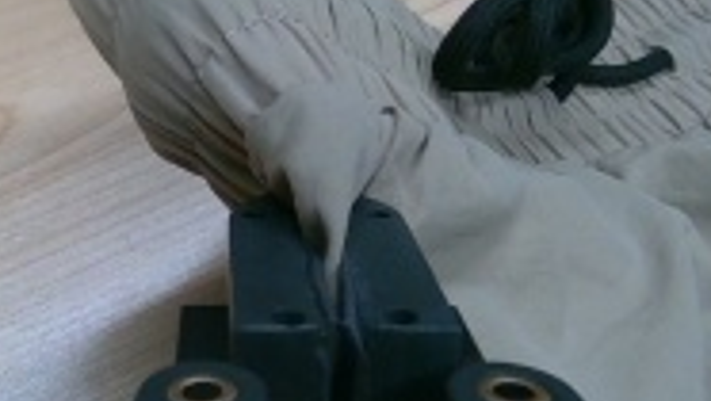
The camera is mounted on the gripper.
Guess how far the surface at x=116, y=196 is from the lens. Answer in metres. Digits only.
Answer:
0.189
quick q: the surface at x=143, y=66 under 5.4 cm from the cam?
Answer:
Nope.
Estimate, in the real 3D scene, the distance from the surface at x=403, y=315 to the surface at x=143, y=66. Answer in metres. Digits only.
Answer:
0.064
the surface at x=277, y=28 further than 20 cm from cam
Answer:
Nope.
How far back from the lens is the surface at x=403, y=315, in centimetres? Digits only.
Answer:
8.4
